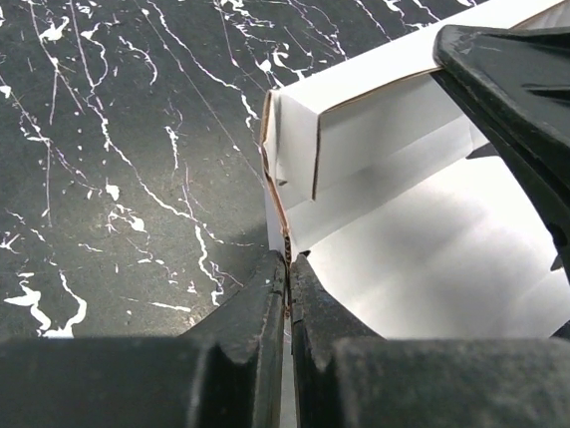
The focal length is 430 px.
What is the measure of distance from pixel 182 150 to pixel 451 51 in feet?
0.480

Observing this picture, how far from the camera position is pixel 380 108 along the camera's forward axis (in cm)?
15.6

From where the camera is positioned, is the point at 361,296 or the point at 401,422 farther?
the point at 361,296

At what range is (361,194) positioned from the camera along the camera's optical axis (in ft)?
0.752

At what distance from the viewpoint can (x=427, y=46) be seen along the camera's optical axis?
0.152 m

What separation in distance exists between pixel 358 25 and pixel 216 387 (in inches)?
12.41

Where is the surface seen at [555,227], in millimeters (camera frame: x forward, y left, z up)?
(144, -92, -5)

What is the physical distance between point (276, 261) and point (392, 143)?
8.8cm

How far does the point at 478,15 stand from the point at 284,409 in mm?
178

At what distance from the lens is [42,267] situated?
19.6 cm

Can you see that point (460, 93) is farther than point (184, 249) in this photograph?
No

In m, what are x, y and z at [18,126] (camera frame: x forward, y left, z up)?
(0.222, 0.136, 0.045)

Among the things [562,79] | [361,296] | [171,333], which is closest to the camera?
[562,79]

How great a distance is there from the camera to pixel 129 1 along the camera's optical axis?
27.2cm

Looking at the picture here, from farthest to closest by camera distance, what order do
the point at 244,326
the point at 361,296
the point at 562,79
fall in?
1. the point at 361,296
2. the point at 562,79
3. the point at 244,326

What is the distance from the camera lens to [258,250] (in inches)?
8.70

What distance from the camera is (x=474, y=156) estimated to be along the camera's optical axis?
279mm

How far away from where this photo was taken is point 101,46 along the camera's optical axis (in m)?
0.253

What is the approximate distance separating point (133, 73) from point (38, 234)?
106 millimetres

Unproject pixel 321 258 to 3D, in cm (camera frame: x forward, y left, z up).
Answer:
(22.5, -1.9, -2.3)

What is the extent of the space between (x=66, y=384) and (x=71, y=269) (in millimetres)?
186

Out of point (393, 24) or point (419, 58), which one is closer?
point (419, 58)

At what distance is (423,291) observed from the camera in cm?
23.0
